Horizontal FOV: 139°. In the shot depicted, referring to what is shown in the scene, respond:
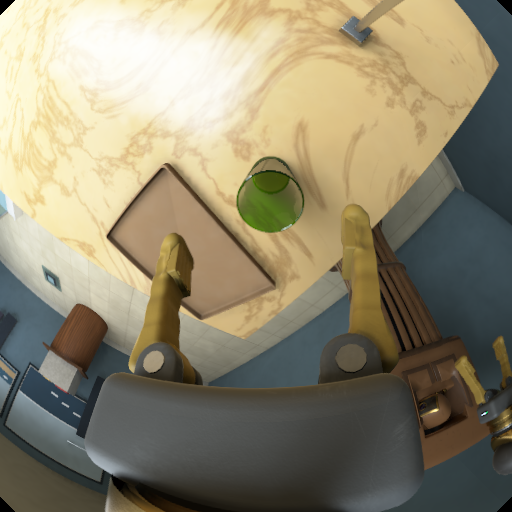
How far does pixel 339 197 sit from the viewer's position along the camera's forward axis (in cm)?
30.4

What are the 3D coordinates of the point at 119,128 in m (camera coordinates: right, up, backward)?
(-0.220, 0.206, -0.248)

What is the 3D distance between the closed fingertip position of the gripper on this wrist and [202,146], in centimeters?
21.5

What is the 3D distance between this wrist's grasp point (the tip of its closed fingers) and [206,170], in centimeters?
21.0

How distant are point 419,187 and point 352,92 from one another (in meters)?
1.345

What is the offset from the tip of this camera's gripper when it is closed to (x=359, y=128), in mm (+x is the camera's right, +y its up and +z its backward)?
(142, 166, -101)

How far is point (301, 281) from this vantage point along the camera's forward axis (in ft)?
1.355

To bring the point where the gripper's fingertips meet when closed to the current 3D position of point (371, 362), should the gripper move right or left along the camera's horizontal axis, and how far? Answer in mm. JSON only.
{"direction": "right", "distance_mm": 28}

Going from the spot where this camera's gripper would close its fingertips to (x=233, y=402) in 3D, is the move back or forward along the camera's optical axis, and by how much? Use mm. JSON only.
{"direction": "back", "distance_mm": 97}

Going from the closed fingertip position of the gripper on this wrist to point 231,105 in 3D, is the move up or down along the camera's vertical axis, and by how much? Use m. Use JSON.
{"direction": "up", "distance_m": 0.190}

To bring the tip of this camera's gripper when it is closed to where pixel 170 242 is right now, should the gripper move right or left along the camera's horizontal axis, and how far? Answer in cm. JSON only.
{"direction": "left", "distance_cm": 5.8}

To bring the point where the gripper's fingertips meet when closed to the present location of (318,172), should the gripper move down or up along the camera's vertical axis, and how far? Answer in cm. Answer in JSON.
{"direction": "up", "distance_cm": 10.9}

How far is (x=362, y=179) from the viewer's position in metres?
0.281

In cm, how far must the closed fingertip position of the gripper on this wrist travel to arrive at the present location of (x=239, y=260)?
25.5

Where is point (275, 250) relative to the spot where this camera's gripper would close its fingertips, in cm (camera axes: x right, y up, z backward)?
(3.1, -0.4, -23.8)

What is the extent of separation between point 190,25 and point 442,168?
5.347ft

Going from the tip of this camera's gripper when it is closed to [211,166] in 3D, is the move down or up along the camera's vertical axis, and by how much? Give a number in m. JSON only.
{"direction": "up", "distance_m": 0.119}

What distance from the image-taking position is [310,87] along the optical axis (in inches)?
8.29

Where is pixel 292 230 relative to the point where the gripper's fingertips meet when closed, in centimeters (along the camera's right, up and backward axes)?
(5.7, 2.9, -21.1)

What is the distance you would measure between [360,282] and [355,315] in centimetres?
1.5
